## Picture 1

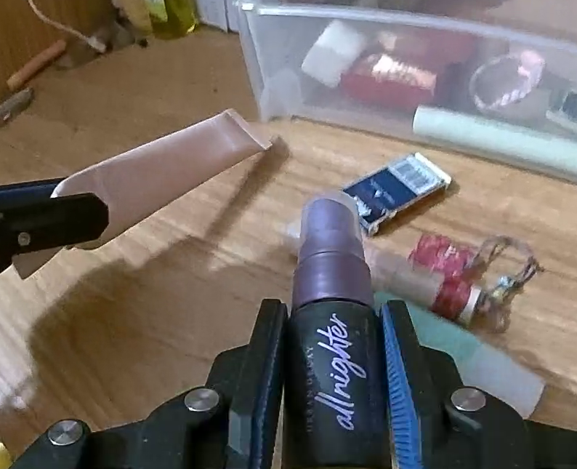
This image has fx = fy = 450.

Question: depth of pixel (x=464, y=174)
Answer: 21.0 cm

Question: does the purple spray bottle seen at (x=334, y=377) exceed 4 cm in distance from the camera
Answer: yes

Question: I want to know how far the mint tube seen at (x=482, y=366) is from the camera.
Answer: 13.2 cm

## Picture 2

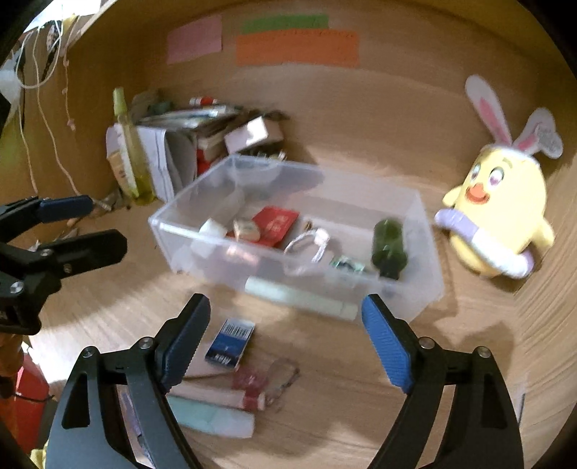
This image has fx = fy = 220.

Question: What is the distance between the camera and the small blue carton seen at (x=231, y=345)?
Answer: 16.3 cm

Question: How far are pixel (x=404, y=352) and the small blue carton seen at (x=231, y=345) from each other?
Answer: 13.8 cm

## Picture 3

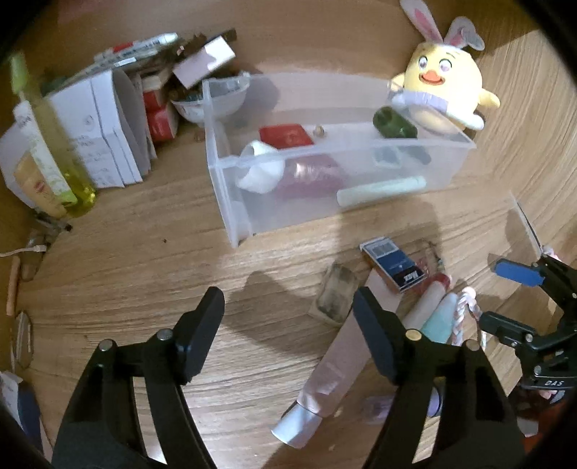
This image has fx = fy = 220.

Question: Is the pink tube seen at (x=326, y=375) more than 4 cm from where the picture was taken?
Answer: yes

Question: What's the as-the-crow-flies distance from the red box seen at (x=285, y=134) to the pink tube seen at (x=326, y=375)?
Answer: 23.4 cm

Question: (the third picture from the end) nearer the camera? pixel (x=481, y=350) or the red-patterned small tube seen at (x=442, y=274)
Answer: pixel (x=481, y=350)

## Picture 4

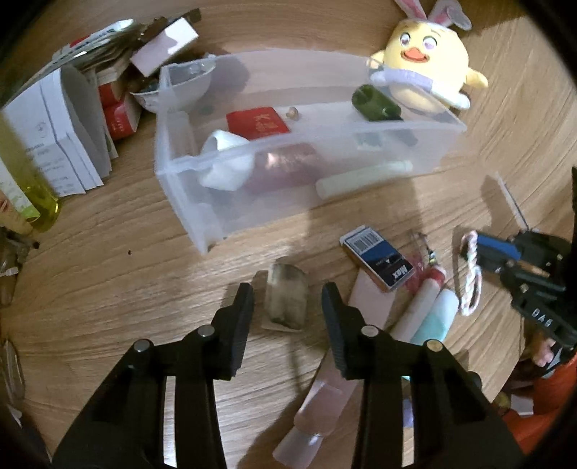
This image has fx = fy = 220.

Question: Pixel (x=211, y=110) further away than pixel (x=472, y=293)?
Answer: yes

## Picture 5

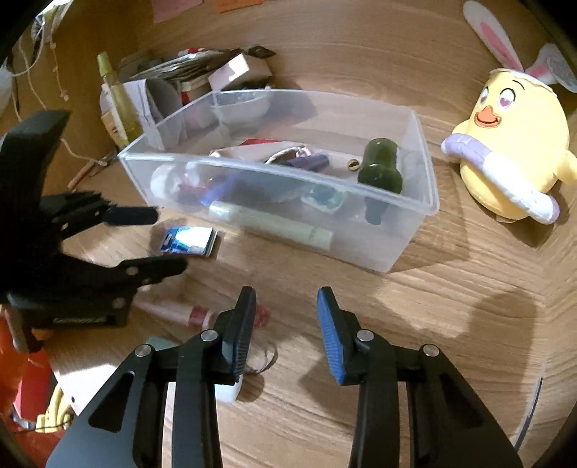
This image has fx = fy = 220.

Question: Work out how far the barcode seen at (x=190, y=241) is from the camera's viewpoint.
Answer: 17.8 cm

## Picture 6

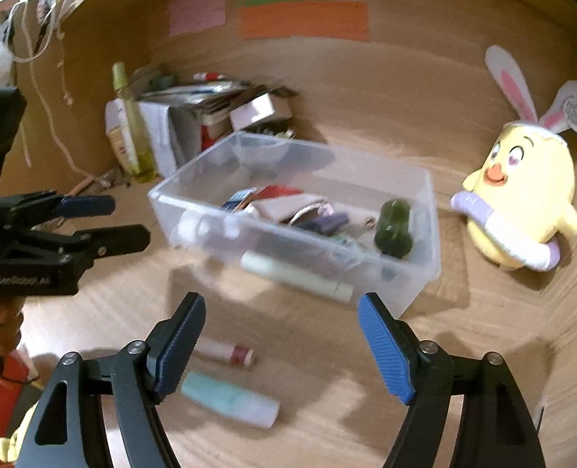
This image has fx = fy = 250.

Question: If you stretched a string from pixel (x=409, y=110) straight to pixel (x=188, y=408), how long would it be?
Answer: 42.3 cm

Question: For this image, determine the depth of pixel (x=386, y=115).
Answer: 31.9 cm

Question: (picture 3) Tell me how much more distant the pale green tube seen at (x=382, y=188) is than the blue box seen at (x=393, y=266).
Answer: 3.5 cm

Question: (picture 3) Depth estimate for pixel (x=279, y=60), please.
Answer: 26.8 cm

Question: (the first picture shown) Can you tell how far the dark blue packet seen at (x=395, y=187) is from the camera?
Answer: 20.1 cm

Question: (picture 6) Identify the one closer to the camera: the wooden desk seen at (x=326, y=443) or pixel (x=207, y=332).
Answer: the wooden desk seen at (x=326, y=443)

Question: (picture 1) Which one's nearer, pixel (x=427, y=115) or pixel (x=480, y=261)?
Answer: pixel (x=480, y=261)

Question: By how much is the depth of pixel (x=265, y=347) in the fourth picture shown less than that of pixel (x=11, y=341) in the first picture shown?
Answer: 7.2 cm

